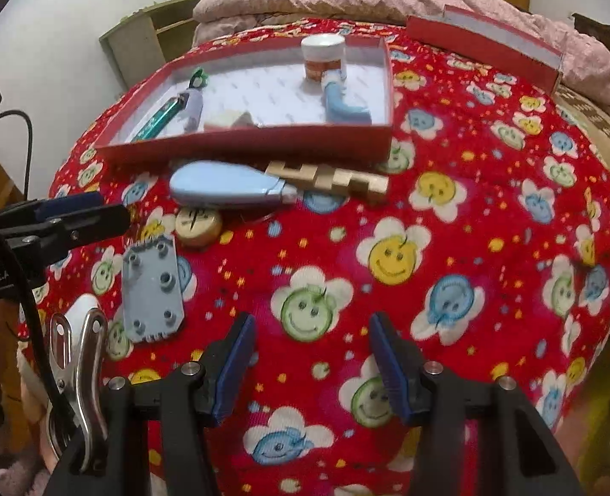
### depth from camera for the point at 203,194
About 5.7 inches

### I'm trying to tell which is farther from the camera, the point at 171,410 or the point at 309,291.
The point at 309,291

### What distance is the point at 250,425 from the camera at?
About 4.1 inches

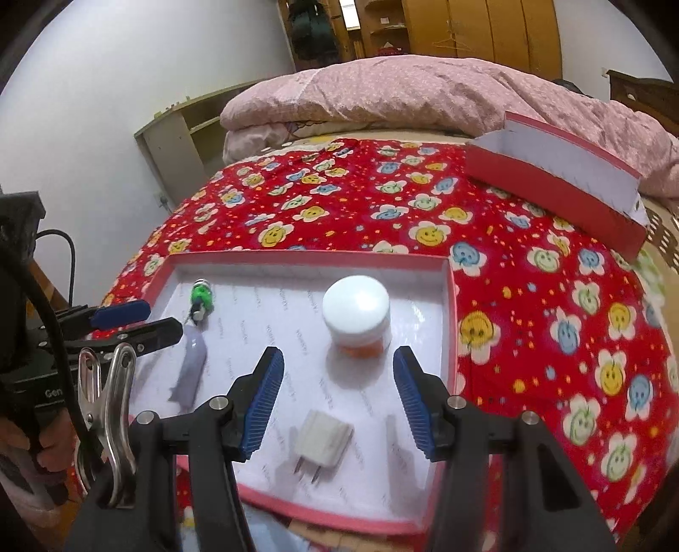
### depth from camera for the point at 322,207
About 11.9 inches

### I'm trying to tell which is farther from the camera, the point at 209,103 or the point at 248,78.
The point at 248,78

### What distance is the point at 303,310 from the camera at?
About 8.2 inches

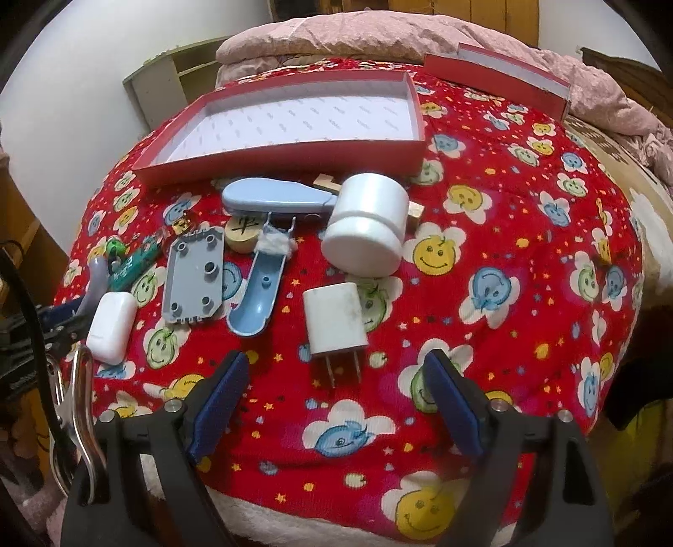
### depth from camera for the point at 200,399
About 2.9 inches

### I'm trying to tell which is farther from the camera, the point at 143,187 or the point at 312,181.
The point at 143,187

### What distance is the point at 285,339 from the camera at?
About 5.2 inches

